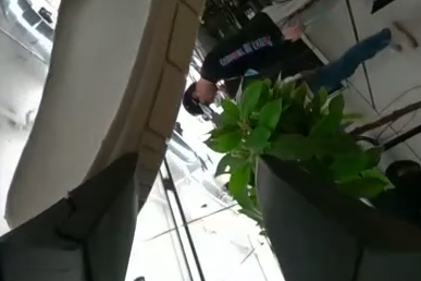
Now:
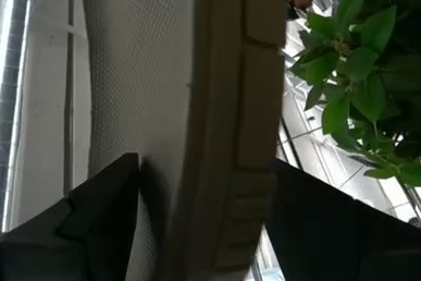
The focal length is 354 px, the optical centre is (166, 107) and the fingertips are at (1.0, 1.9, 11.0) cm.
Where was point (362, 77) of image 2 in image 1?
[259, 151]
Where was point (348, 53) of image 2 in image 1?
[249, 132]
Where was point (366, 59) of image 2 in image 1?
[261, 136]
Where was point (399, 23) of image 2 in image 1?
[283, 112]
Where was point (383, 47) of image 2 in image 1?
[274, 127]
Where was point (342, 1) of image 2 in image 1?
[245, 93]
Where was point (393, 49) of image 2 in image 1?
[279, 131]
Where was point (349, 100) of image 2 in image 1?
[250, 168]
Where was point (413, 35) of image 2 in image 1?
[291, 123]
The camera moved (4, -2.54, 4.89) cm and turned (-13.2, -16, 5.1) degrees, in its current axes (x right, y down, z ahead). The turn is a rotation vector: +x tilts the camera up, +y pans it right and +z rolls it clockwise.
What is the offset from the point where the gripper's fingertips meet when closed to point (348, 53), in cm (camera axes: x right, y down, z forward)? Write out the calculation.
Same point in image 1: (249, 132)
Lens distortion: small
With the camera's turn undone = (249, 132) rotated by (13.2, 16, -5.1) degrees = (364, 34)
Disparity in y = 34 - 53 = -19 px
Pixels from centre = 34 - 107 = -73 px
Depth = (focal length × move down - pixels from centre × move ahead) / disparity = (354 × (-2.54) - (-73) × 4.89) / (-19) = (-899.16 - (-356.97)) / (-19) = -542.19 / (-19) = 28.5 cm
Right of the camera ≈ 14.8 cm
Down from the camera ≈ -4.3 cm
From the fingertips = (right, down, depth) - fingertips = (14.8, -4.3, 28.5) - (1.0, 1.9, 11.0) = (13.8, -6.2, 17.5) cm
Between the fingers? no
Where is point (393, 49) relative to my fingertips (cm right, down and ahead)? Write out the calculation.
Same point in image 1: (279, 131)
Lens distortion: small
With the camera's turn undone = (279, 131) rotated by (13.2, 16, -5.1) degrees = (403, 29)
Disparity in y = 29 - 49 = -20 px
Pixels from centre = 29 - 107 = -78 px
Depth = (focal length × move down - pixels from centre × move ahead) / disparity = (354 × (-2.54) - (-78) × 4.89) / (-20) = (-899.16 - (-381.42)) / (-20) = -517.74 / (-20) = 25.9 cm
Right of the camera ≈ 16.8 cm
Down from the camera ≈ -4.3 cm
From the fingertips = (right, down, depth) - fingertips = (16.8, -4.3, 25.9) - (1.0, 1.9, 11.0) = (15.8, -6.2, 14.9) cm
Between the fingers? no
